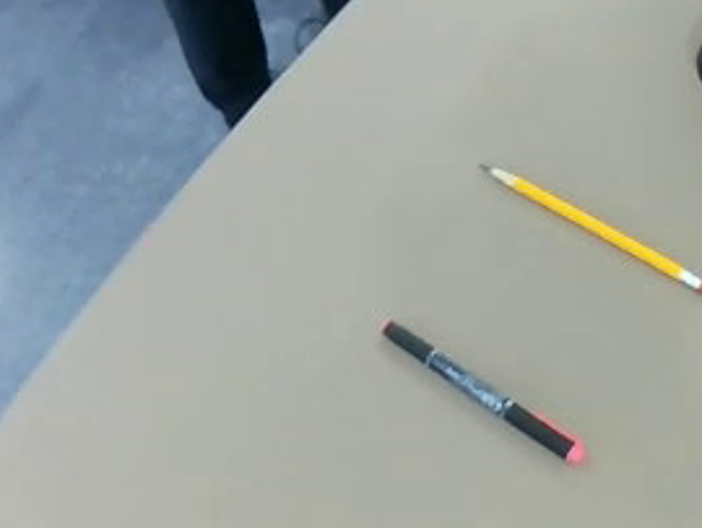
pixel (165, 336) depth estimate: 57 cm
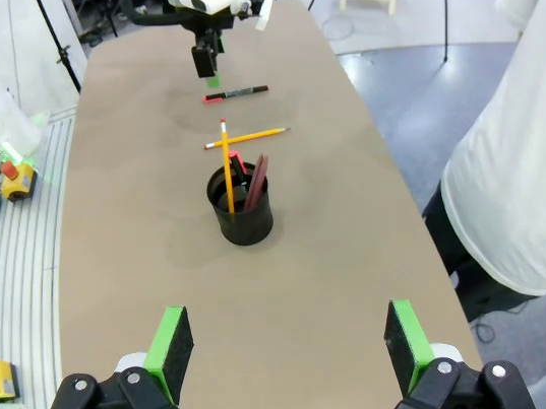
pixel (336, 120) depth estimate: 67 cm
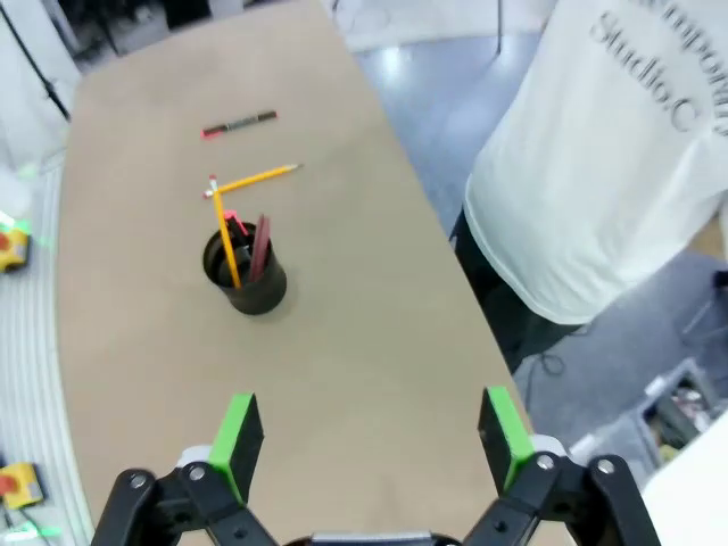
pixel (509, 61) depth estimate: 204 cm
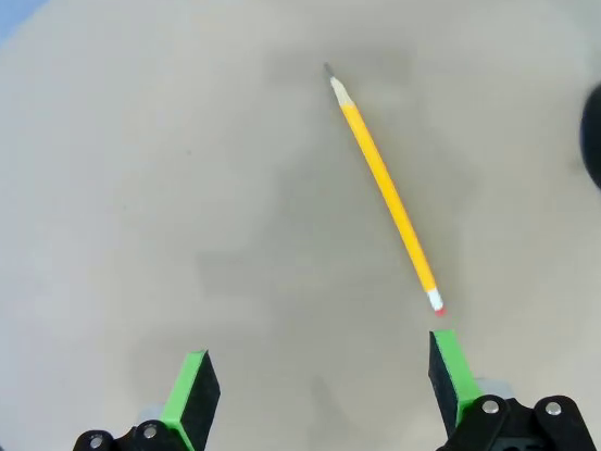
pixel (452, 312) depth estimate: 23 cm
